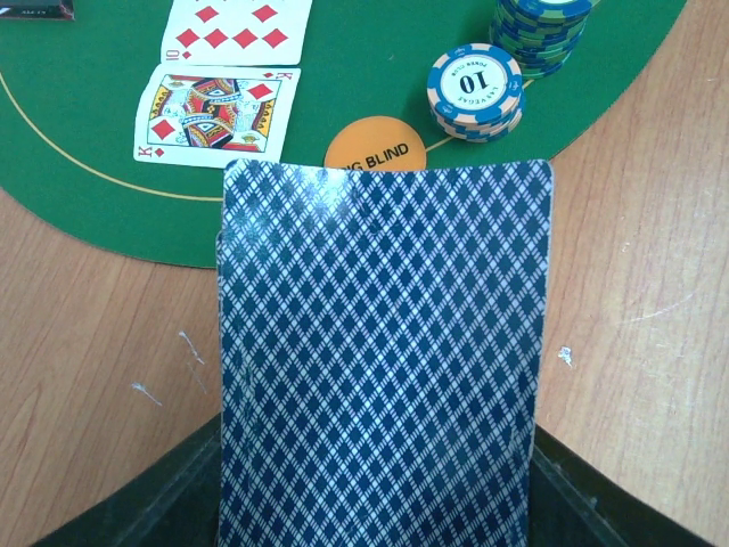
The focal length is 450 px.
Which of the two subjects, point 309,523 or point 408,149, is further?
point 408,149

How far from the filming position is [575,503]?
0.06 m

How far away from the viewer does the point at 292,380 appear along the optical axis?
0.258ft

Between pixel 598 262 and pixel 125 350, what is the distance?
0.22m

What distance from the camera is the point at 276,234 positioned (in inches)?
3.05

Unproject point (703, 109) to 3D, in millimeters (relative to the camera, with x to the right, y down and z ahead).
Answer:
(153, -74, 197)

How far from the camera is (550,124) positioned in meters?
0.20

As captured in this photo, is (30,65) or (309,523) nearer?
(309,523)

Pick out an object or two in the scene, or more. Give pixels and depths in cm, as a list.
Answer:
- blue-backed cards (382, 343): 7.7 cm
- orange Big Blind button (376, 150): 21.2 cm

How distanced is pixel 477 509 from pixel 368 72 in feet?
0.69

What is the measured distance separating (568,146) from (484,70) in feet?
0.17

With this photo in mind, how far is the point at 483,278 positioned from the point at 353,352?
0.084 feet

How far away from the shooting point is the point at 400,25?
0.763 ft

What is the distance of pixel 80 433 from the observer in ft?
0.68

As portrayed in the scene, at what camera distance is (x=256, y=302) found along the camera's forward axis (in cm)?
7.8

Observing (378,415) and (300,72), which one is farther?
(300,72)

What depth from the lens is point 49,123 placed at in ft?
0.84

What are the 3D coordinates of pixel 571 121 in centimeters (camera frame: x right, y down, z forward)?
(9.7, -7.1, 20.4)
